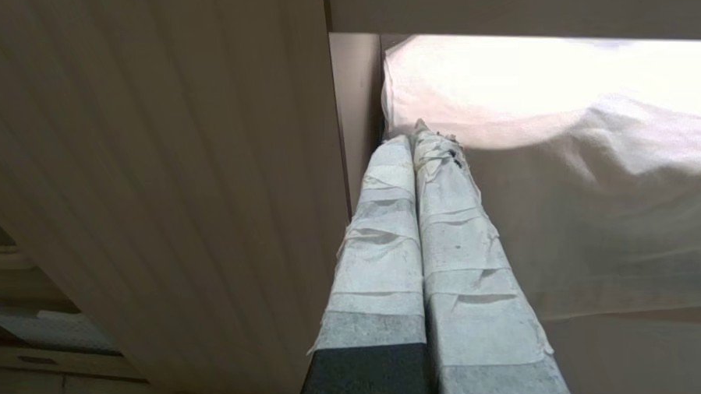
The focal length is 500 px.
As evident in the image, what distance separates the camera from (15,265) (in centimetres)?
77.6

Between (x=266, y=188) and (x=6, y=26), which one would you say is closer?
(x=6, y=26)

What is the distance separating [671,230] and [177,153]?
1.745 feet

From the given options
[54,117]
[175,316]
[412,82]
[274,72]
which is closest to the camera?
[274,72]

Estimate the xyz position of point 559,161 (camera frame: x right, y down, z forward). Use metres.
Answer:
(0.220, -0.037, 0.512)

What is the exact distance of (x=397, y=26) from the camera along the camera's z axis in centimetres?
32.3

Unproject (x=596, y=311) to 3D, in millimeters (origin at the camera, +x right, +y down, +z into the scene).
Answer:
(299, 140, 597)

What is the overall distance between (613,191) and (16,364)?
43.50 inches

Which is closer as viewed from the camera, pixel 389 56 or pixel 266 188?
pixel 266 188

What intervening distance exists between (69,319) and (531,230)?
2.398ft

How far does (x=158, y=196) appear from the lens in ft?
1.629

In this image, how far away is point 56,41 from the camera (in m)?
0.364

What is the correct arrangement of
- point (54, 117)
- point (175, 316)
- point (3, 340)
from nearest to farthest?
point (54, 117)
point (175, 316)
point (3, 340)

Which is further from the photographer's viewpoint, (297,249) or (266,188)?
(297,249)

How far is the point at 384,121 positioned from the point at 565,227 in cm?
24.4

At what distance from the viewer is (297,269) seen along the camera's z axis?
56.6 centimetres

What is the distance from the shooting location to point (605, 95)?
538mm

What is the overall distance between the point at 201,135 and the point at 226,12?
125 millimetres

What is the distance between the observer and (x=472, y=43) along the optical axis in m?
0.626

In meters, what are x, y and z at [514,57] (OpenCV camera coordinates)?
(0.203, -0.173, 0.601)

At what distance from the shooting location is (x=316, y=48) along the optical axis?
336 millimetres

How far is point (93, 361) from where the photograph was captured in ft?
3.165

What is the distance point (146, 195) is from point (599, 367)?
0.637 m
